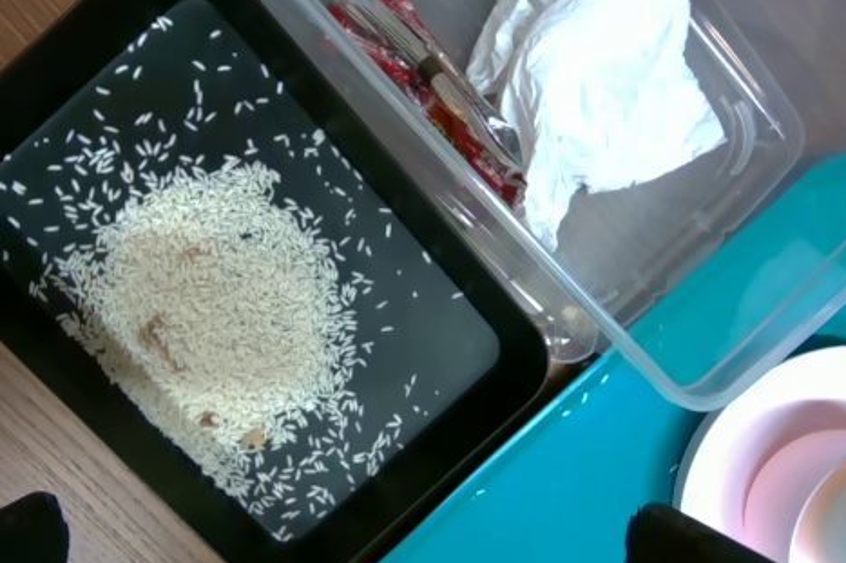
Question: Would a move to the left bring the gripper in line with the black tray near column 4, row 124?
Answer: yep

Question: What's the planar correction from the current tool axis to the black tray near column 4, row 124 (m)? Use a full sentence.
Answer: The alignment correction needed for the black tray near column 4, row 124 in the gripper's own frame is 0.164 m left and 0.033 m up.

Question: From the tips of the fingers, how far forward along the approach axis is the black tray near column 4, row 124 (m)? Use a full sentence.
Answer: The black tray near column 4, row 124 lies ahead of the gripper tips, along the gripper axis, by 0.218 m.

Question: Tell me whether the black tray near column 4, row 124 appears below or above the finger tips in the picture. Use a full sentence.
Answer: The black tray near column 4, row 124 appears above the finger tips in the picture.

